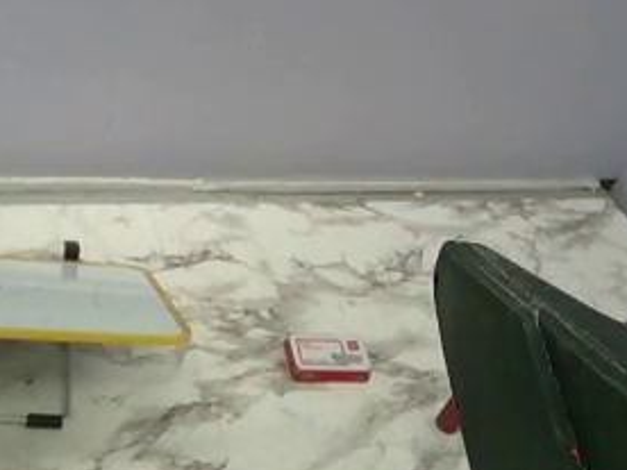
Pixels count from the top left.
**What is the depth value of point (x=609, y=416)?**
About 3.6 inches.

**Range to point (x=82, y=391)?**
About 27.0 inches.

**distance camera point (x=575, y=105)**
About 41.3 inches from the camera.

